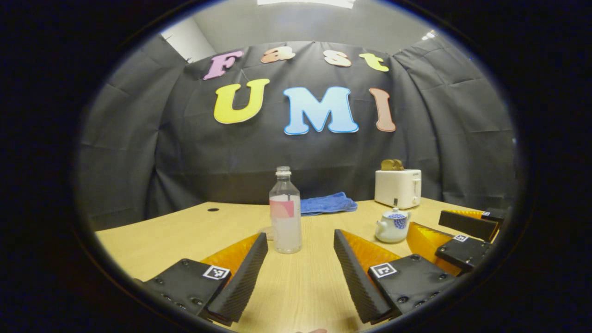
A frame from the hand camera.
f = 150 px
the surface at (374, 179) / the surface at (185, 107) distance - 1278 millimeters
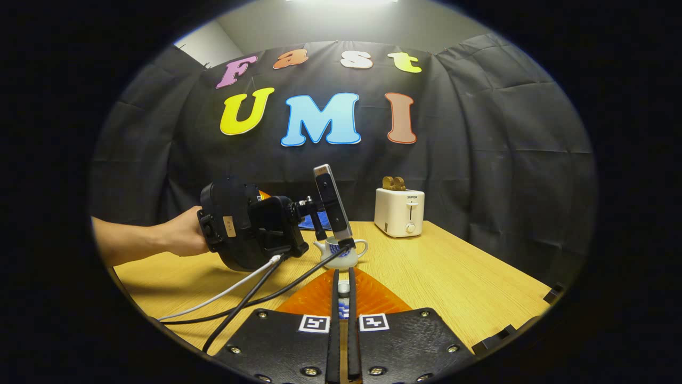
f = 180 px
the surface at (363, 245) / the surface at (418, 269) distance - 181 millimeters
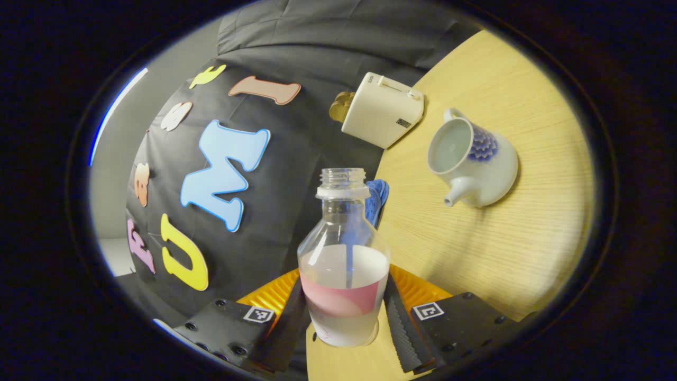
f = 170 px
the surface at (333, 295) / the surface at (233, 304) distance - 61 millimeters
